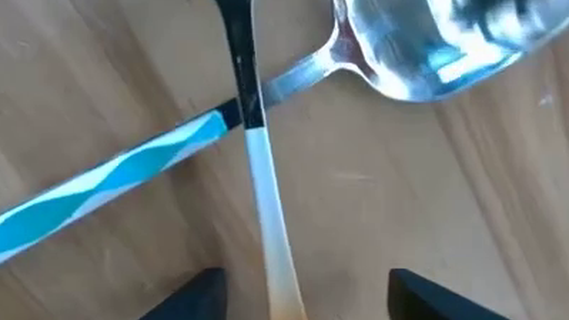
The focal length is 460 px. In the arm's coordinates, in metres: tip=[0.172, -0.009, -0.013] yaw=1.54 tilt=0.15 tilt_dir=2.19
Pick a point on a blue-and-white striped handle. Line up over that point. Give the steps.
Blue-and-white striped handle: at (24, 235)
Spot straight below the gripper: (319, 285)
Error right in the image ≈ -0.060 m
Error up in the image ≈ 0.018 m
Image right, in the arm's axes = (cos(yaw), sin(yaw)) = (cos(1.54), sin(1.54)) = (0.031, 1.000)
Image up, in the arm's axes = (-sin(yaw), cos(yaw)) = (-1.000, 0.031)
Move = error right × image right + error up × image up = -0.060 × (0.031, 1.000) + 0.018 × (-1.000, 0.031) = (-0.020, -0.059) m
Goal = tip + move = (0.172, -0.009) + (-0.020, -0.059) = (0.152, -0.068) m
Length of the move = √((-0.020)² + (-0.059)²) = 0.062 m
Lined up before moving (within 0.02 m)? 0.062 ≥ 0.02, so no
